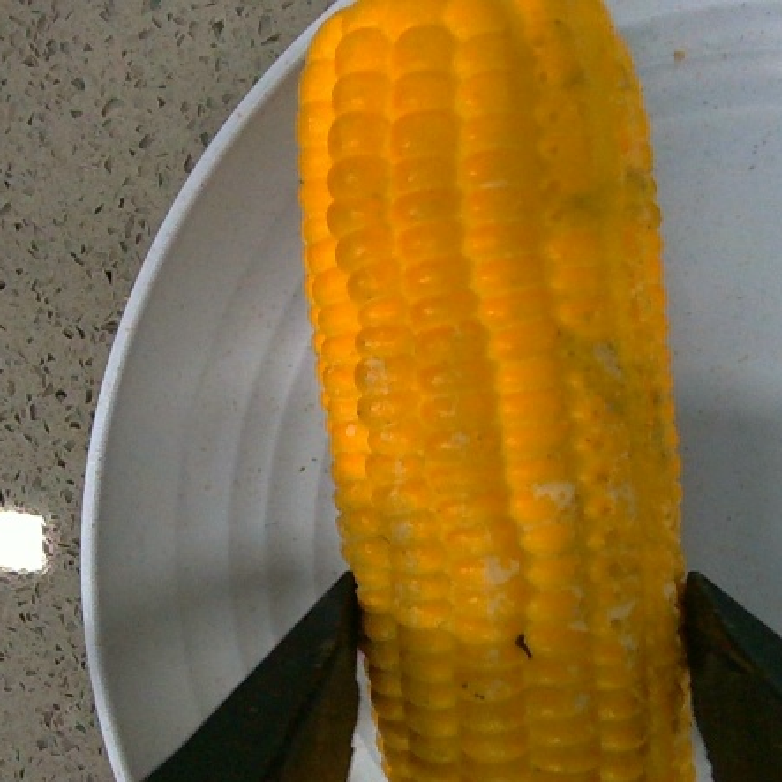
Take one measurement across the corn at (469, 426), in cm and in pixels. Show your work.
Real size ≈ 4.2 cm
Edge pixels: (331, 438), (672, 410)
Size in pixels = √((672 - 331)² + (438 - 410)²) = 342 px
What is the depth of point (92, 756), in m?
0.144
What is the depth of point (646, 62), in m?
0.112
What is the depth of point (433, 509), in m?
0.081
